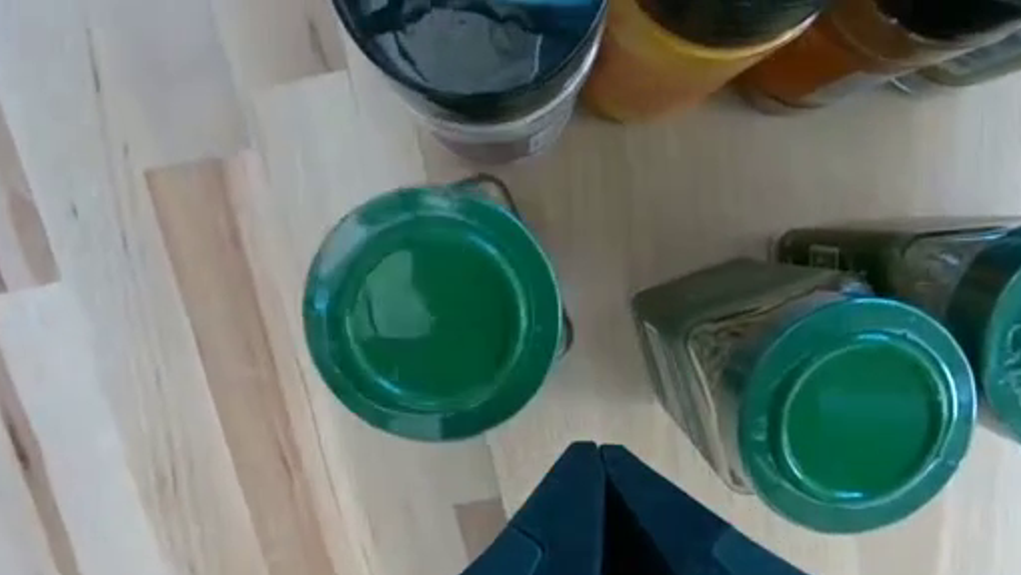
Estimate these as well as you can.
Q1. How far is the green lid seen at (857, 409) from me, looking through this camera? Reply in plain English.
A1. About 117 mm.

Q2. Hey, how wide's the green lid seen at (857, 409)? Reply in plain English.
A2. Around 42 mm across.

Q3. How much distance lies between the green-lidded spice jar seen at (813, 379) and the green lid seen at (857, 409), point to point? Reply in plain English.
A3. Around 10 mm.

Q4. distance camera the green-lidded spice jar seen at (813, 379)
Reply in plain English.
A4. 116 mm.

